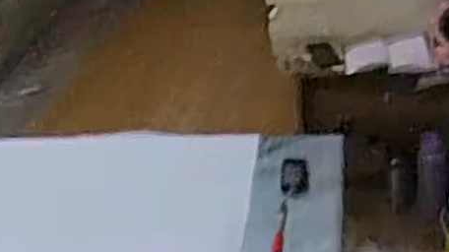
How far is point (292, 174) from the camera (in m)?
1.317
